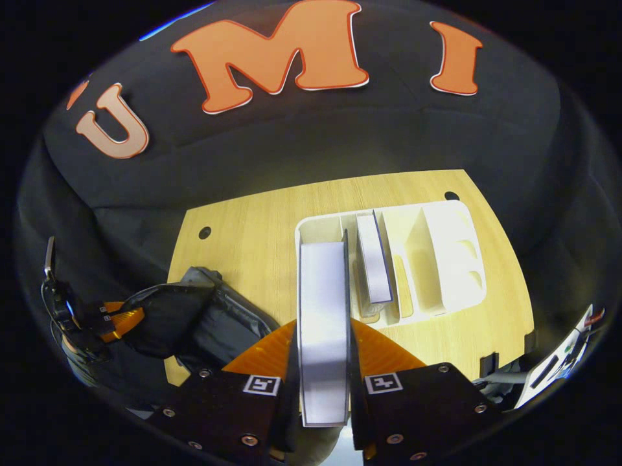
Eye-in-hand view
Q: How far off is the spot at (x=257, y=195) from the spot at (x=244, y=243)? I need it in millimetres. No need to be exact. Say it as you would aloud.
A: two hundred nine millimetres
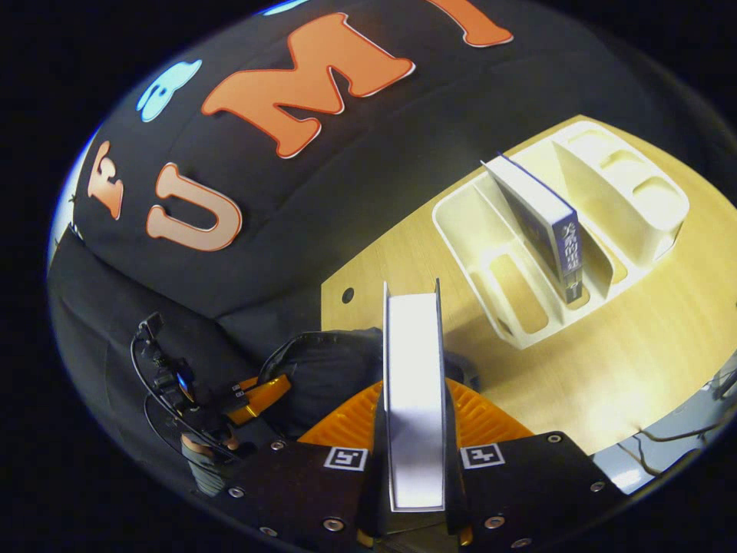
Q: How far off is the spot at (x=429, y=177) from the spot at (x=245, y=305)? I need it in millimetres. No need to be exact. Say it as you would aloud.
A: eight hundred forty-five millimetres
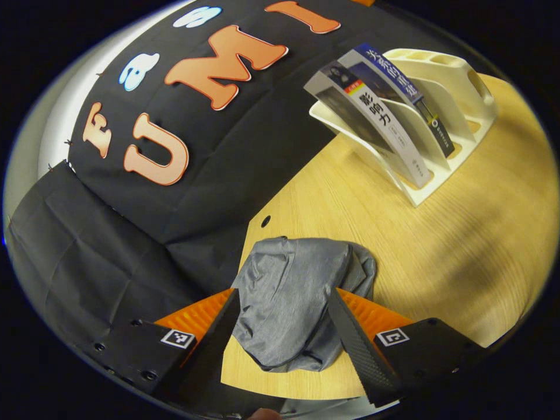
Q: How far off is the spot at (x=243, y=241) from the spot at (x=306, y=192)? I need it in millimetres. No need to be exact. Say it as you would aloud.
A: five hundred forty-one millimetres
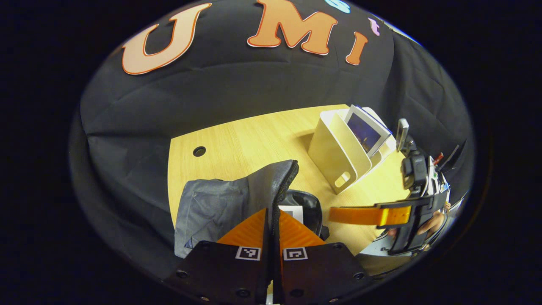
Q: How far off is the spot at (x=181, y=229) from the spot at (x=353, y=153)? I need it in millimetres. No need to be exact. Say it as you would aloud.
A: six hundred three millimetres
